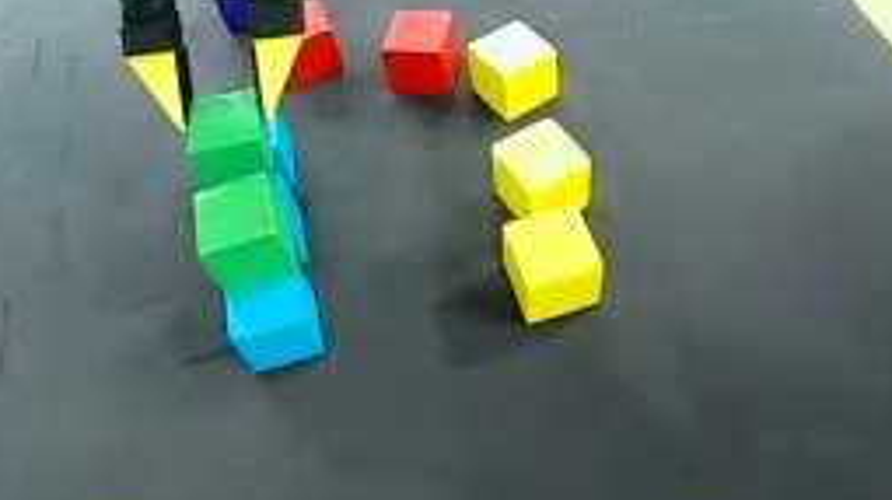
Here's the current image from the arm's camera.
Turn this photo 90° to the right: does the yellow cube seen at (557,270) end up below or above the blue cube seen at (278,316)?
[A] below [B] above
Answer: [A] below
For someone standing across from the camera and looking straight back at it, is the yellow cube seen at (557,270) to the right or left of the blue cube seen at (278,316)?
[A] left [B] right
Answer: [A] left
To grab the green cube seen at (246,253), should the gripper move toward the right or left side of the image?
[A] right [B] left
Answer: [B] left
